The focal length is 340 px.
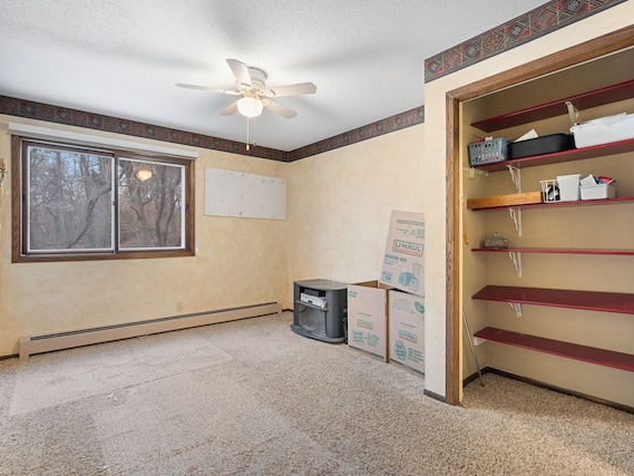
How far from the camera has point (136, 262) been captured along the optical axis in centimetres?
395

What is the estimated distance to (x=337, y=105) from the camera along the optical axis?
3382 millimetres

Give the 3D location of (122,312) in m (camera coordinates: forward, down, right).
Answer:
(3.84, 0.84, -2.18)

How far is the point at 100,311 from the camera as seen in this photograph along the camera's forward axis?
3.71 meters

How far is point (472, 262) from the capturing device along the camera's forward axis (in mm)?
2810

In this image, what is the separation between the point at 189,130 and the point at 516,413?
4.31 m

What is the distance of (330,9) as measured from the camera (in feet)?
6.43

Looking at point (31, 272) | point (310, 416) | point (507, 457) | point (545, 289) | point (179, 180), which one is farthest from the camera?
point (179, 180)

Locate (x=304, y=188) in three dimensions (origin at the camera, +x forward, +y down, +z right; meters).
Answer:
(4.95, -0.71, -0.18)

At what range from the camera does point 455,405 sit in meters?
2.34

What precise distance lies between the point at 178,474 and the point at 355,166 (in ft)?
11.2

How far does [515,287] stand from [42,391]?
375 cm

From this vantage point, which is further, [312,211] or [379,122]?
[312,211]

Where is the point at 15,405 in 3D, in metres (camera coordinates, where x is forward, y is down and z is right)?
(2.35, 1.14, -2.07)

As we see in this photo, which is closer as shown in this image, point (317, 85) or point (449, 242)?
point (449, 242)

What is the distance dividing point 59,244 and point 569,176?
456 centimetres

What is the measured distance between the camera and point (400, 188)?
3696 mm

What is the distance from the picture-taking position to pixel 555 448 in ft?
6.11

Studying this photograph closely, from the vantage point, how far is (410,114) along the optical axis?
11.7 feet

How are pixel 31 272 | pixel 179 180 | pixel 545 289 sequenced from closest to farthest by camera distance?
pixel 545 289, pixel 31 272, pixel 179 180

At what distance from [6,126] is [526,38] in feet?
14.0

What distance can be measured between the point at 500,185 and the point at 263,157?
10.6 feet

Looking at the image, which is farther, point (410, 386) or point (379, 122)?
point (379, 122)
